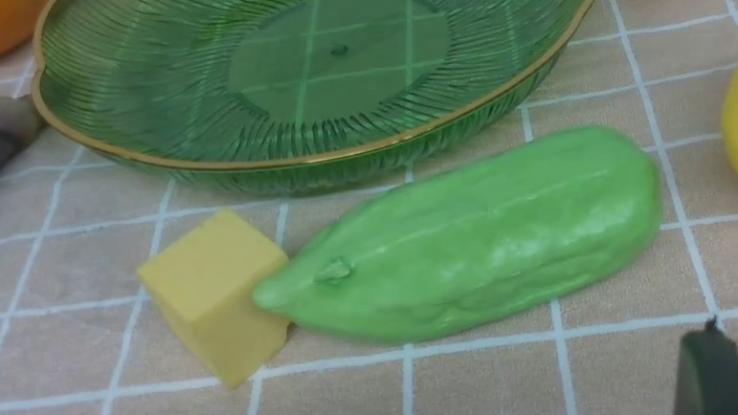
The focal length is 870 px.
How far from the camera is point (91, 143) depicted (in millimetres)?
328

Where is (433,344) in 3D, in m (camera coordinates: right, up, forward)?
(0.020, -0.044, 0.276)

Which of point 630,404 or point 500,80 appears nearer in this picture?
point 630,404

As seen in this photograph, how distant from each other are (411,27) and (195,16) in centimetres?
11.3

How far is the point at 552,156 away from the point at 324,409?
0.10 m

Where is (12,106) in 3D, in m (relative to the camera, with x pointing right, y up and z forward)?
(-0.152, 0.044, 0.394)

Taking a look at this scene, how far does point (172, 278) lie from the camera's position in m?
0.28

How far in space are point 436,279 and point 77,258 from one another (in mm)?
159

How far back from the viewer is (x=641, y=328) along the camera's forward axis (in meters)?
0.26

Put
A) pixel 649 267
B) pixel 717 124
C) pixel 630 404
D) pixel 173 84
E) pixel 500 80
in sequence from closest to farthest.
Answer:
pixel 630 404
pixel 649 267
pixel 717 124
pixel 500 80
pixel 173 84

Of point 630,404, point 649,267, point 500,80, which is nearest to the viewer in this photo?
point 630,404

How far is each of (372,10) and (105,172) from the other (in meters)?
0.15

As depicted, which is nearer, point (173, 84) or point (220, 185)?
point (220, 185)

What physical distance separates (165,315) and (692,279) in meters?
0.17

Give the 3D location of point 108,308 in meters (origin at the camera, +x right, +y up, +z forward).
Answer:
(-0.091, -0.036, 0.321)

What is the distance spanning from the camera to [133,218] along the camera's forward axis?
13.89 inches

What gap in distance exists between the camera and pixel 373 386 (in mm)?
270

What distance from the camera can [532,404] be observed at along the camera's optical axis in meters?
0.25

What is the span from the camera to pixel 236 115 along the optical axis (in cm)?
38.7

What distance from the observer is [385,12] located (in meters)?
0.42

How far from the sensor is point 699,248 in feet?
0.91

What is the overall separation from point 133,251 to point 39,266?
0.118 ft
